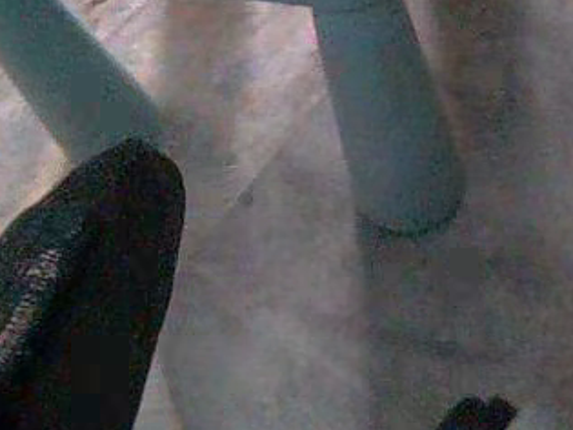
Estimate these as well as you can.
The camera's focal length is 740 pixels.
more remote of the spot at pixel (155, 115) and the spot at pixel (28, 75): spot at pixel (155, 115)
more remote of the spot at pixel (53, 84) and the spot at pixel (182, 22): spot at pixel (182, 22)
more remote of the spot at pixel (473, 301) and the spot at pixel (46, 175): spot at pixel (46, 175)
depth of the spot at pixel (472, 81) (metres): 0.625
